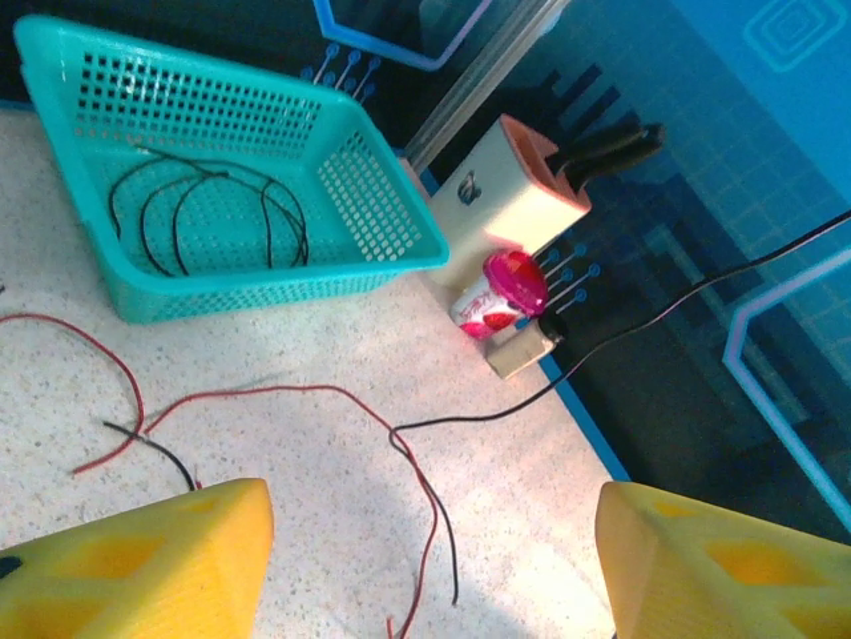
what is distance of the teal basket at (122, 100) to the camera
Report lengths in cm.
47.0 cm.

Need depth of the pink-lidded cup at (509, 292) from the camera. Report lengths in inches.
24.6 in.

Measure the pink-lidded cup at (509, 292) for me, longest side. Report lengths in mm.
127 mm.

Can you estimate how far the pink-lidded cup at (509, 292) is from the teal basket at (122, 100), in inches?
17.4 in.

